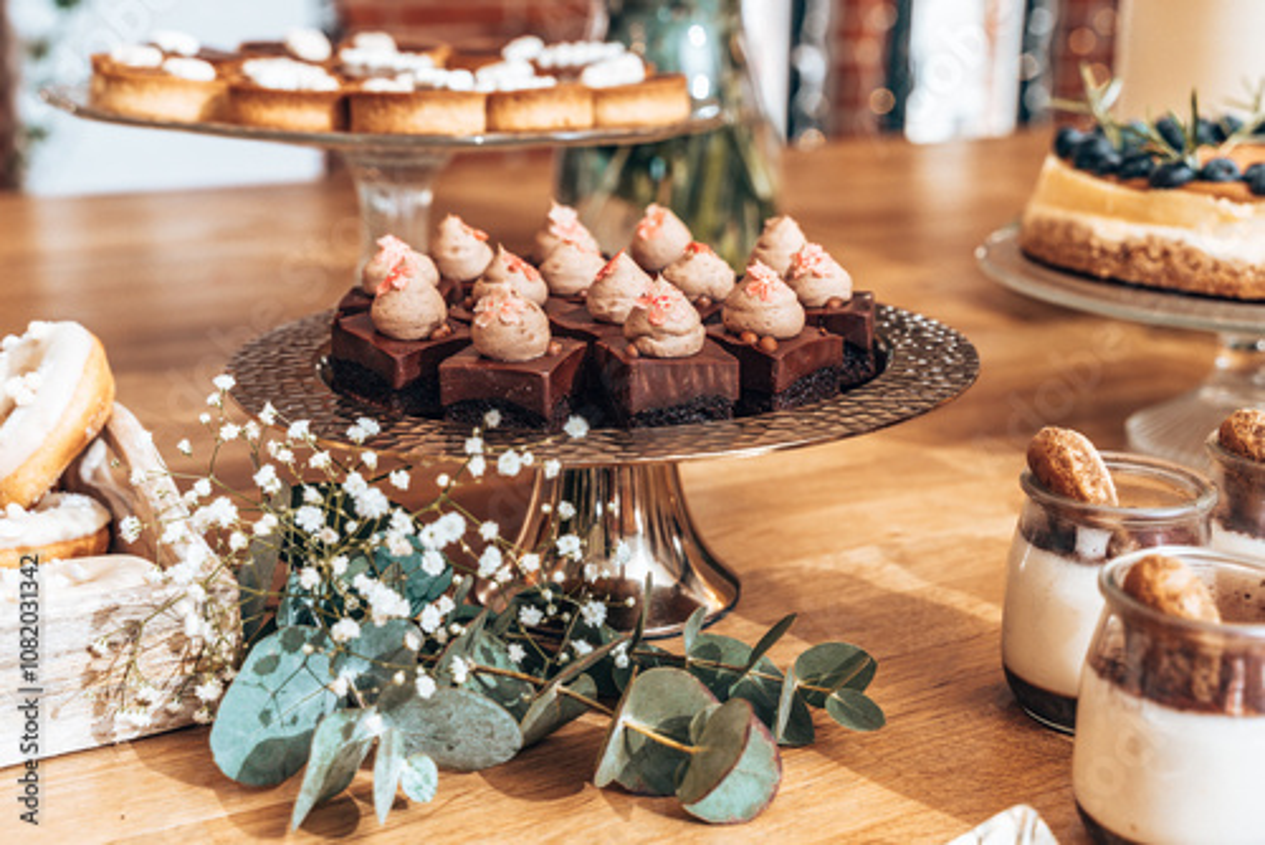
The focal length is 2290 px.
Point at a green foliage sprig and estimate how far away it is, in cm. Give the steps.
Position in the image: (466, 656)
Edge pixels: (168, 530), (876, 727)
Span in the image = sqrt((876 - 168)**2 + (727 - 530)**2) = 735 px
True span ~ 25.3 cm
Depth = focal length * true span / span in the image = 2290 * 25.3 / 735 = 78.8 cm
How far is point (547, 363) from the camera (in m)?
0.840
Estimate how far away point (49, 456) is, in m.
0.856
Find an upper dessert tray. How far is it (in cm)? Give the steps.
Position in the image: (390, 142)
Edge pixels: (41, 92), (714, 127)
Span in the image = sqrt((714 - 41)**2 + (127 - 92)**2) = 674 px
True span ~ 36.1 cm
Depth = focal length * true span / span in the image = 2290 * 36.1 / 674 = 122.7 cm
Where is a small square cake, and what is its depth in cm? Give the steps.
Position in the image: (512, 368)
Edge pixels: (441, 370), (583, 365)
Span in the image = sqrt((583 - 441)**2 + (370 - 365)**2) = 142 px
True span ~ 5.2 cm
Depth = focal length * true span / span in the image = 2290 * 5.2 / 142 = 83.9 cm
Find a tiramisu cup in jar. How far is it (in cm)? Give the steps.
Position in the image: (1076, 552)
Edge pixels: (1015, 696), (1129, 456)
Span in the image = sqrt((1129 - 1015)**2 + (696 - 456)**2) = 266 px
True span ~ 9.3 cm
Depth = focal length * true span / span in the image = 2290 * 9.3 / 266 = 80.1 cm
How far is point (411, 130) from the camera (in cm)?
115.8
